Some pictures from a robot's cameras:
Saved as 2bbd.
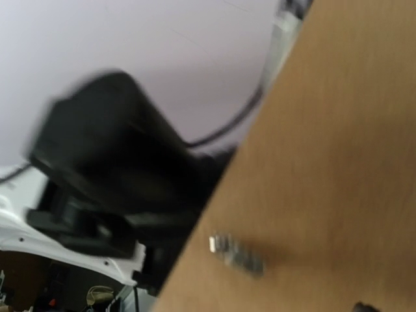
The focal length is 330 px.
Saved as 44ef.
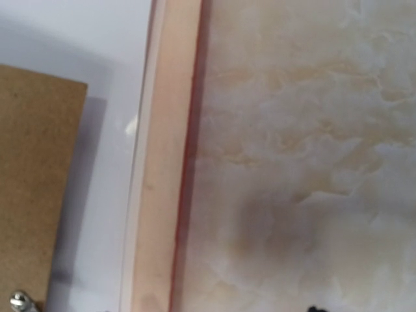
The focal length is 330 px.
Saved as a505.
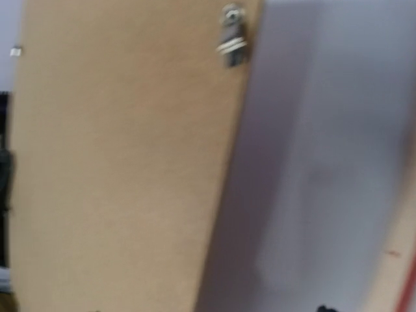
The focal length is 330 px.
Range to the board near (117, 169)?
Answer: 5.9 inches.
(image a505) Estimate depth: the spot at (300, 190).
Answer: 8.4 inches.
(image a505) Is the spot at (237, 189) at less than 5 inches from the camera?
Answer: No.
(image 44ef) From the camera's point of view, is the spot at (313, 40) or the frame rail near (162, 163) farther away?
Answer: The spot at (313, 40).
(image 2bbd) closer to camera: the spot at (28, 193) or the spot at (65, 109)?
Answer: The spot at (65, 109).
